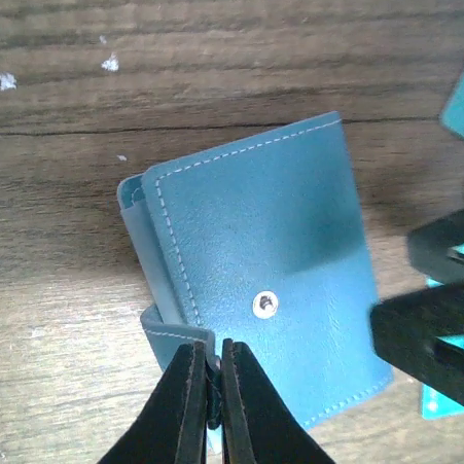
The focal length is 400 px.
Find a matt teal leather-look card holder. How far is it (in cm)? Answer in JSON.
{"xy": [245, 227], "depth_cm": 12.4}
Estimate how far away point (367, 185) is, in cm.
15.6
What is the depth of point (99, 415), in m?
0.151
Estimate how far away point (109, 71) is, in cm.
13.2
